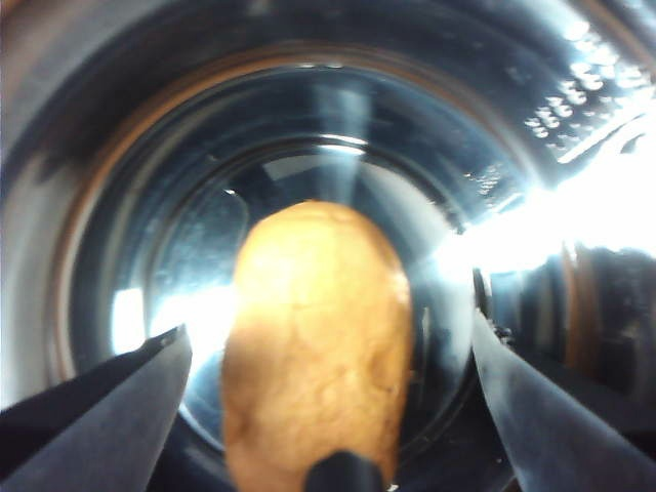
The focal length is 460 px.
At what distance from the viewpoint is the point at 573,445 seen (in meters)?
0.089

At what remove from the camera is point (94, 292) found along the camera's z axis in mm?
177

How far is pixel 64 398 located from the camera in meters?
0.086

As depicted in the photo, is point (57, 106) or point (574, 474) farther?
point (57, 106)

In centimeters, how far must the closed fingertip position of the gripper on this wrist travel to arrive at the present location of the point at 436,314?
6.5

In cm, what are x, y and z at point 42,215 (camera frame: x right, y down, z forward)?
(-10.1, -1.0, 16.0)

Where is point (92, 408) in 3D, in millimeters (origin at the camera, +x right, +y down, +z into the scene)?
(-44, 30, 84)

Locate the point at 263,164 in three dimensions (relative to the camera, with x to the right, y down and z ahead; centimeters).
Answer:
(-3.0, -3.4, 19.4)

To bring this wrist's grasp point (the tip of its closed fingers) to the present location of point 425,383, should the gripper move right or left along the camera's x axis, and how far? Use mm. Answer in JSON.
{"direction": "right", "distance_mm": 34}

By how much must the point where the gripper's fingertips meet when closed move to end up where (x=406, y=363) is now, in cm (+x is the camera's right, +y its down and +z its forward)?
(1.9, 0.6, -1.1)

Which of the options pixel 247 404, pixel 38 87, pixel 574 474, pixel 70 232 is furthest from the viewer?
pixel 70 232

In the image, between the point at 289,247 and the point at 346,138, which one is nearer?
the point at 289,247

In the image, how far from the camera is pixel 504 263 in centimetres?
17.2

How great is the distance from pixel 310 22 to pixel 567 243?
10.9cm

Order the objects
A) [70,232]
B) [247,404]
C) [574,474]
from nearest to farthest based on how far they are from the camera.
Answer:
1. [574,474]
2. [247,404]
3. [70,232]

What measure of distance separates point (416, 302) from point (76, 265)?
0.131 m

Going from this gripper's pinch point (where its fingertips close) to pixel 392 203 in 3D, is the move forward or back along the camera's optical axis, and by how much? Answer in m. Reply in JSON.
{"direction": "forward", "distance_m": 0.058}

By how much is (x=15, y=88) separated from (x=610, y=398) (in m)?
0.170

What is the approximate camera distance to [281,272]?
0.379 feet

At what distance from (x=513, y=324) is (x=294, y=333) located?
0.092 metres

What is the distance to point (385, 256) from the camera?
0.402 ft

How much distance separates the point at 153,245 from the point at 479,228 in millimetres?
130

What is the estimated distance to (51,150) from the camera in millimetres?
153

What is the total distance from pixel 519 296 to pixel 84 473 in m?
0.141

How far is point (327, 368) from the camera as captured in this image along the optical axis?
112 mm

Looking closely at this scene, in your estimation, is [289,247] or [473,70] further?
[473,70]

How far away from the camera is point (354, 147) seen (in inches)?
7.46
